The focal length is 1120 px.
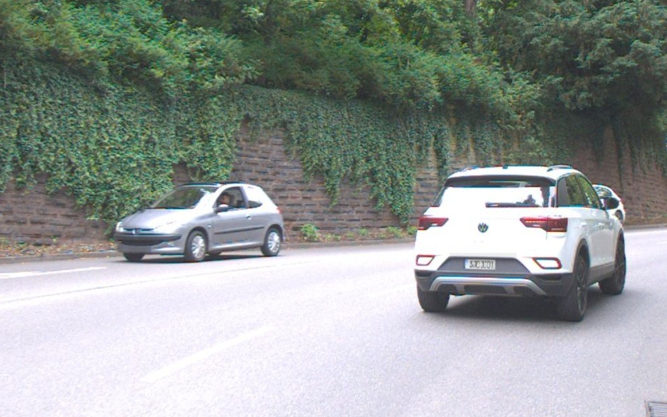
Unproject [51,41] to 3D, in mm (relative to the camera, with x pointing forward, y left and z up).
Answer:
(22039, 5602, 3154)

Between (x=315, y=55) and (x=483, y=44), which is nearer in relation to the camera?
(x=315, y=55)

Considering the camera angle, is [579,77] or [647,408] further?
[579,77]

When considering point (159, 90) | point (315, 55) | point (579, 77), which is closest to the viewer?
point (159, 90)

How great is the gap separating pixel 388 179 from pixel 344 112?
2.48 m

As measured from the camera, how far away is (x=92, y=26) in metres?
24.2

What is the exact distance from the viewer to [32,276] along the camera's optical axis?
16.4 metres

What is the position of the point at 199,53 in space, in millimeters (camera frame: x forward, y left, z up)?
(26236, 3178, 3478)

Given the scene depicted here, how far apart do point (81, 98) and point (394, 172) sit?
11.0m

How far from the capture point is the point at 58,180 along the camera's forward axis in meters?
22.6

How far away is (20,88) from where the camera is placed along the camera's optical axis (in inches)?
853

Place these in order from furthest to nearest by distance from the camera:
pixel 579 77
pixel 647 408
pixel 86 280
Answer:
pixel 579 77 > pixel 86 280 > pixel 647 408

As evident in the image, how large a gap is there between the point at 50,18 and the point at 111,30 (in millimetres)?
2267

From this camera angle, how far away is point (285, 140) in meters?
28.6

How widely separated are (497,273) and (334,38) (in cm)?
2400

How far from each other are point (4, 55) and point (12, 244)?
136 inches

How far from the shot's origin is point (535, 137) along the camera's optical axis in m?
37.7

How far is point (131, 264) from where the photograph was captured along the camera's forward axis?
61.9ft

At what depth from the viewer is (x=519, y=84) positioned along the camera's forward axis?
3650cm

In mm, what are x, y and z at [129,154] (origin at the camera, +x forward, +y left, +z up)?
(24132, 4429, 1115)

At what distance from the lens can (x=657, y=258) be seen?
18.9 metres

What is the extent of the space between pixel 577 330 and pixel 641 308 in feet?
6.67

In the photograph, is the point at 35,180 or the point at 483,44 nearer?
the point at 35,180
